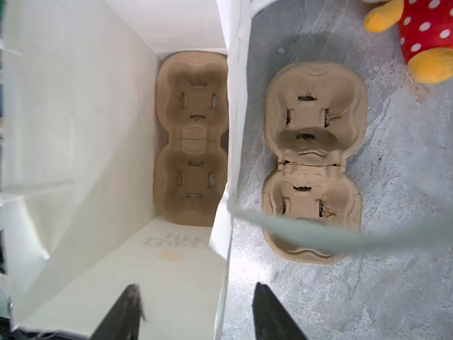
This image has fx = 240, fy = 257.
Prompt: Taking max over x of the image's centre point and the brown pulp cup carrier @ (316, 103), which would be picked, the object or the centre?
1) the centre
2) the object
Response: 2) the object

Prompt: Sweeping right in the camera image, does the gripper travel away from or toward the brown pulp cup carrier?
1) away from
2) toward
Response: 2) toward

